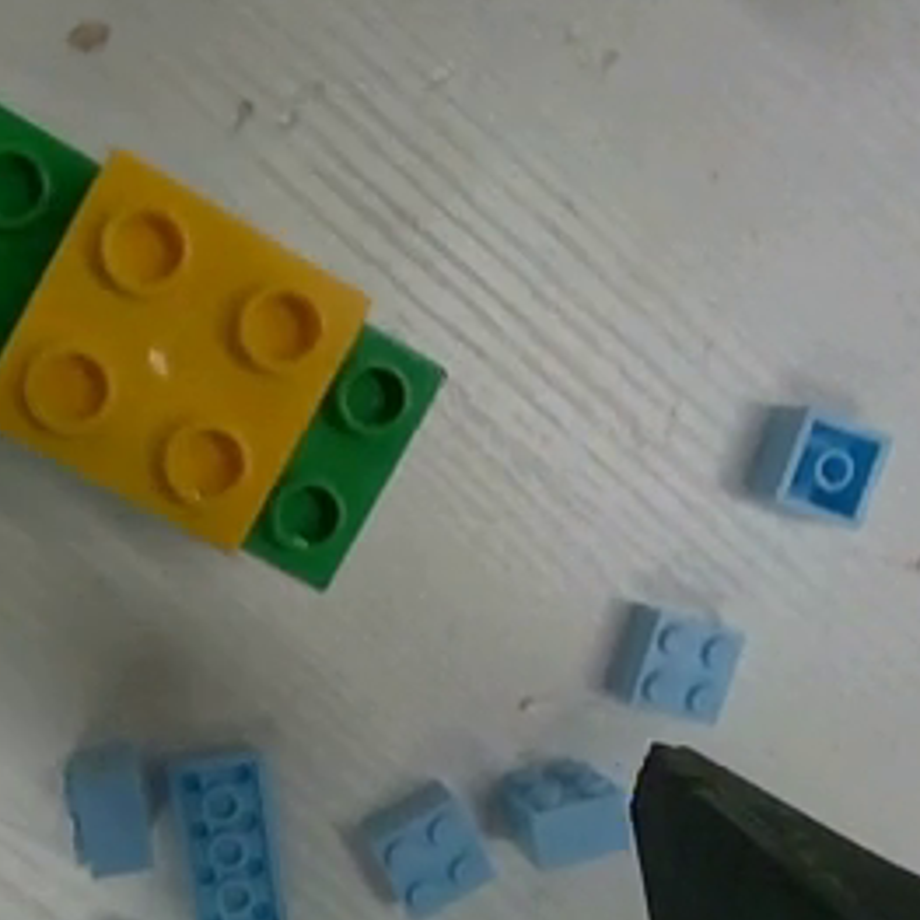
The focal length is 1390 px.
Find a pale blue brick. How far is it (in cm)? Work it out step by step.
Location: (418, 848)
Edges: (398, 803), (452, 901)
Size in pixels = sqrt((452 - 398)**2 + (901 - 803)**2) = 112 px
Real size ~ 1.8 cm
Distance = focal length * real size / size in pixels = 1390 * 1.8 / 112 = 22.3 cm
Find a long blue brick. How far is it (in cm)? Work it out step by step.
Location: (222, 837)
Edges: (185, 852), (272, 842)
Size in pixels = sqrt((272 - 185)**2 + (852 - 842)**2) = 88 px
Real size ~ 1.4 cm
Distance = focal length * real size / size in pixels = 1390 * 1.4 / 88 = 22.1 cm
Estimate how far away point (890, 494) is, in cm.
23.4
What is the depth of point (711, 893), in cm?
12.4
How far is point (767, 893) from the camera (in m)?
0.11
